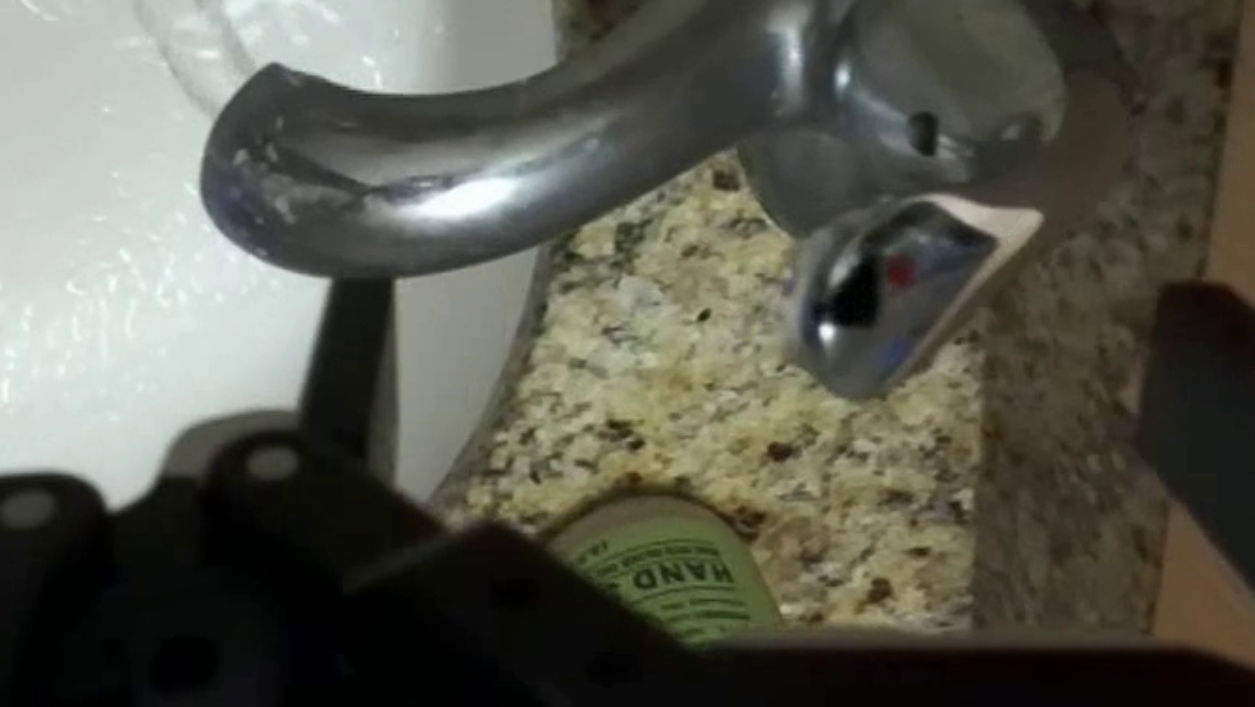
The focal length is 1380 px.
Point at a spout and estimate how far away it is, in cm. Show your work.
Location: (368, 187)
Endpoints: (208, 211), (807, 42)
Span in pixels = √((807 - 208)² + (211 - 42)²) = 622 px
Real span ≈ 11.4 cm
Depth = focal length · real span / span in pixels = 1380 · 11.4 / 622 = 25.3 cm
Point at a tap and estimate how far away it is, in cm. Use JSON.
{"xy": [854, 46], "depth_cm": 25.2}
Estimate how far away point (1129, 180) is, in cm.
29.9
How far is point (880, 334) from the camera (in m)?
0.17
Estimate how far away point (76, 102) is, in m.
0.44
